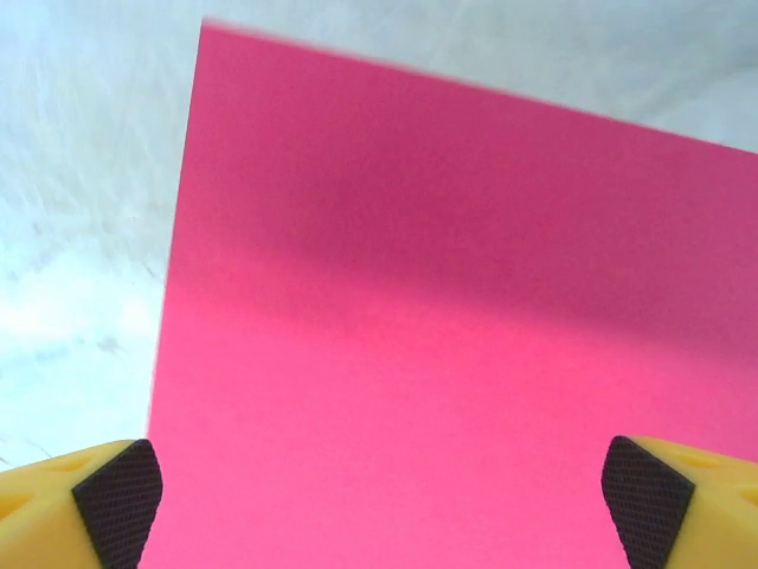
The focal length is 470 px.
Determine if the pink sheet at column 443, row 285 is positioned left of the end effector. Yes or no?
no
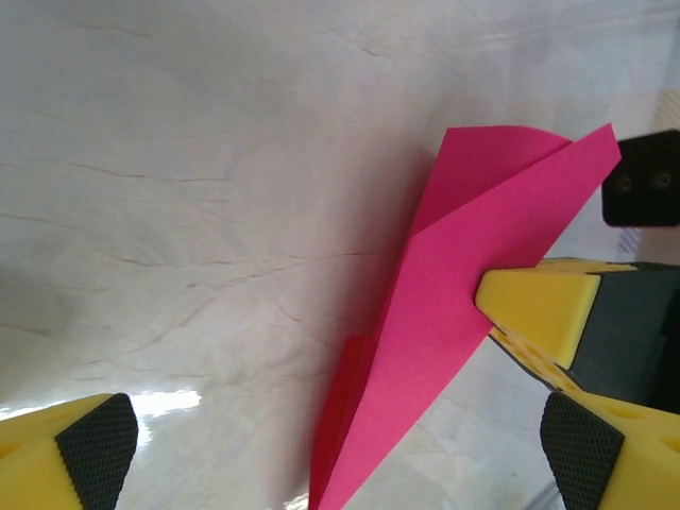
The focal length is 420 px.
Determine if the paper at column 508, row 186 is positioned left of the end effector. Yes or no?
no
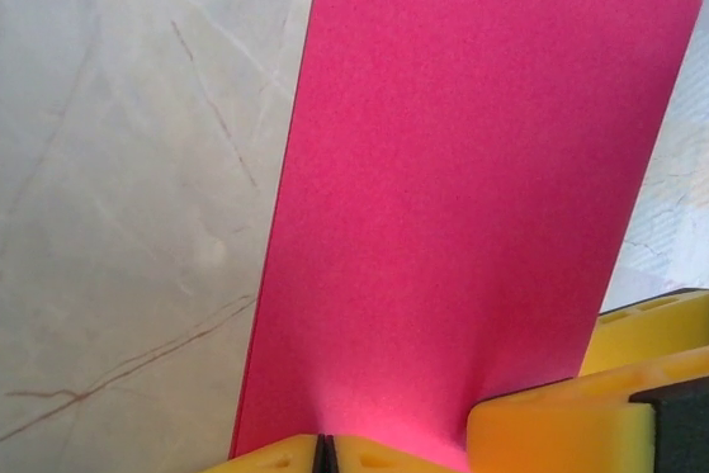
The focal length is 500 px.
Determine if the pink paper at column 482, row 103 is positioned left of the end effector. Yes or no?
no
